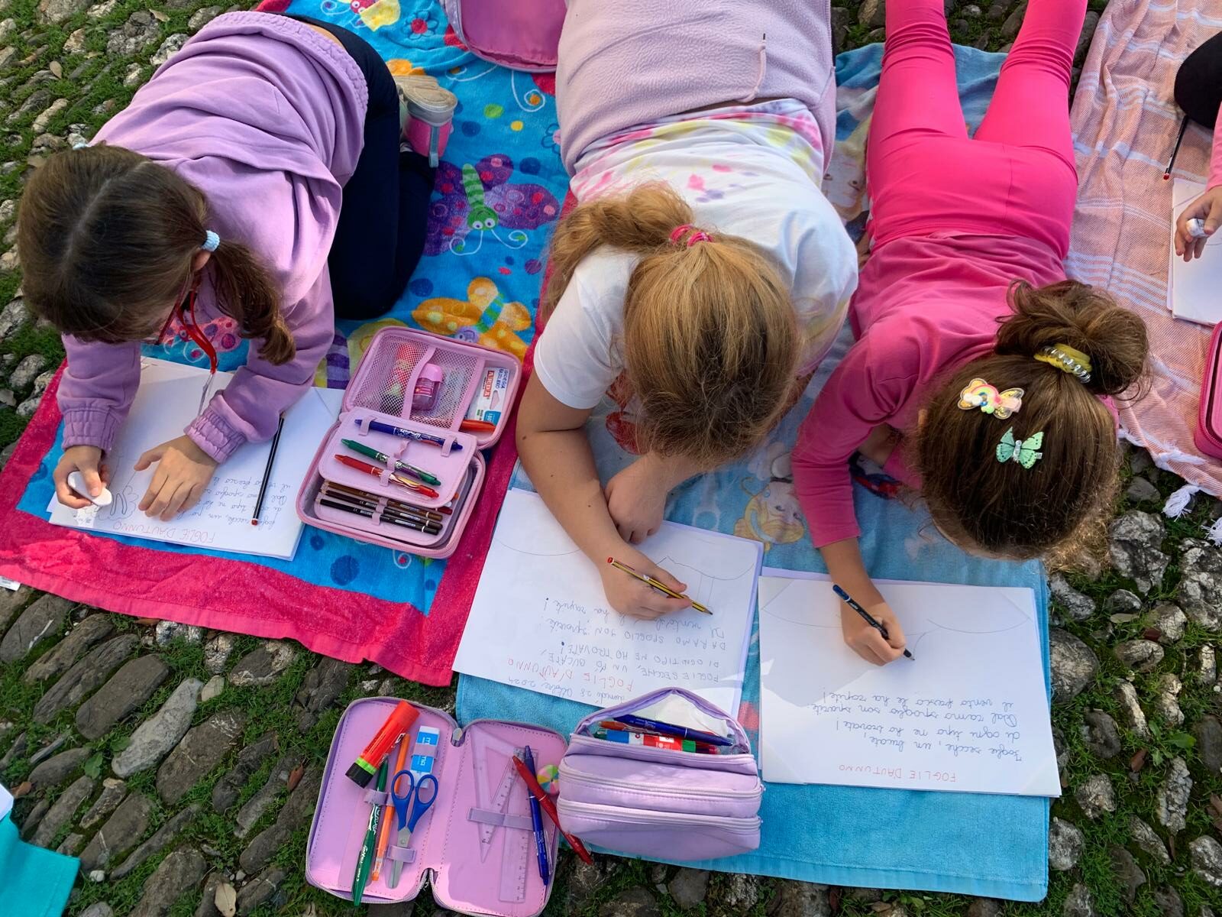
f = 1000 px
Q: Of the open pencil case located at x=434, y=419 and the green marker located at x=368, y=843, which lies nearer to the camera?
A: The green marker
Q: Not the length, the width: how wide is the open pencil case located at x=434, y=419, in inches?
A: 7.2 in
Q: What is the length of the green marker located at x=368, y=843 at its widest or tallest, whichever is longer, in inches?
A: 5.7 in
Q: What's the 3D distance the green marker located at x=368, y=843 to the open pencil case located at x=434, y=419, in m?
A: 0.454 m
